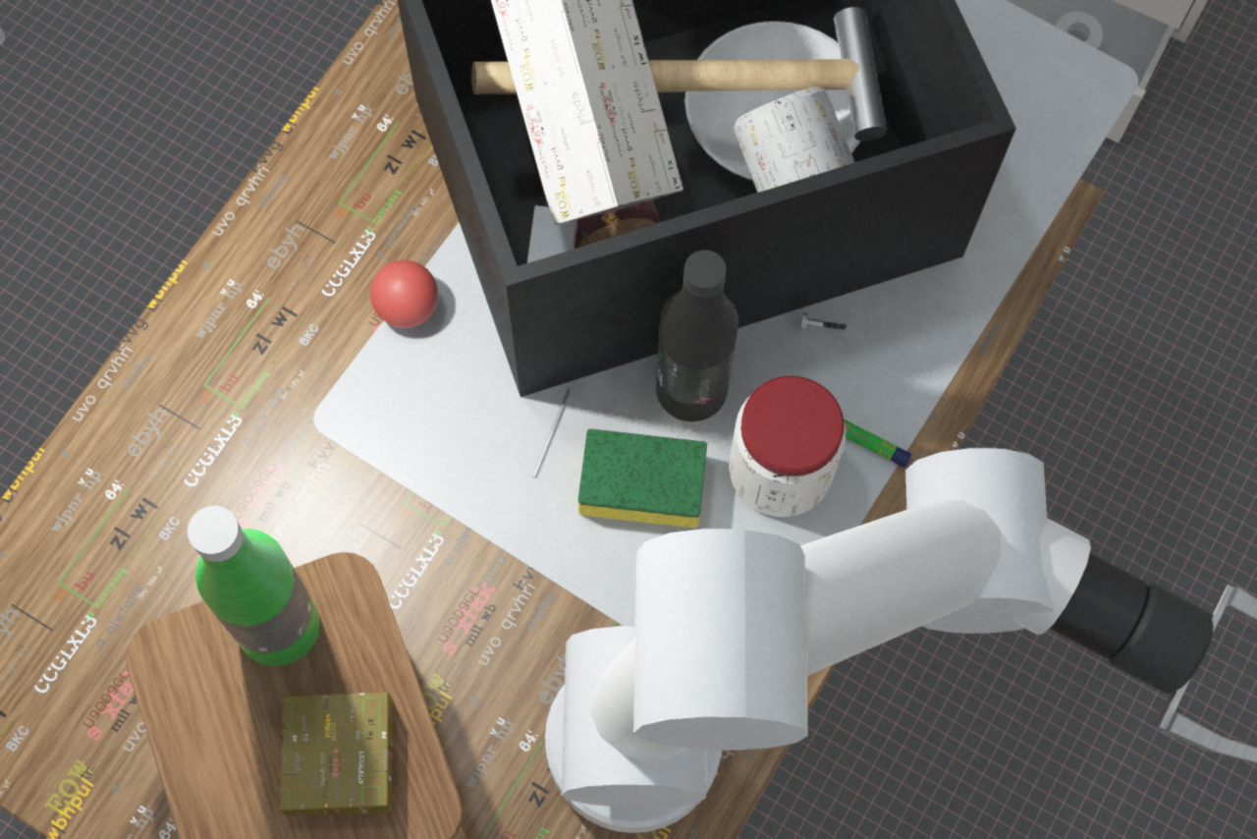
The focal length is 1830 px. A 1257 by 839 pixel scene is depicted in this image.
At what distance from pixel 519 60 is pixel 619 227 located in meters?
0.167

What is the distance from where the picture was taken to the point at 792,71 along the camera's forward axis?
4.897ft

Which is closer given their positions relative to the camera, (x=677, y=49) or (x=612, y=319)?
(x=612, y=319)

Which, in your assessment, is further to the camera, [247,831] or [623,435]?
[623,435]

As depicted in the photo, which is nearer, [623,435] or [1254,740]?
[623,435]

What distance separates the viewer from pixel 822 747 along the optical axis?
2.183 metres

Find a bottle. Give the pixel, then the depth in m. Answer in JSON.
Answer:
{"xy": [696, 342], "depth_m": 1.373}

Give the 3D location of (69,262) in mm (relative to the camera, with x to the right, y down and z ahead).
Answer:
(-734, -206, 2398)

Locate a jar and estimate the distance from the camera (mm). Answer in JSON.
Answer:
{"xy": [787, 446], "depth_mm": 1391}

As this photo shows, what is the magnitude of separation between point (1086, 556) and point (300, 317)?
67.5 cm

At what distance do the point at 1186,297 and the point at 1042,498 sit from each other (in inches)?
45.91

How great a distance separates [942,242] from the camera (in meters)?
1.523

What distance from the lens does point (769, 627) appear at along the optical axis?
1063mm

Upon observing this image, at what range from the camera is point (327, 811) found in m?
1.256

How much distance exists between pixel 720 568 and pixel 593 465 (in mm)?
407

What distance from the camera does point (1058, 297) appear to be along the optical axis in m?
2.394

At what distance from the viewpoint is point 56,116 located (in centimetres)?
247.5

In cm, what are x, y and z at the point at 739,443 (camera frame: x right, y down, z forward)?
(8.6, 1.9, 141.1)

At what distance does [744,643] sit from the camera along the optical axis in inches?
41.44
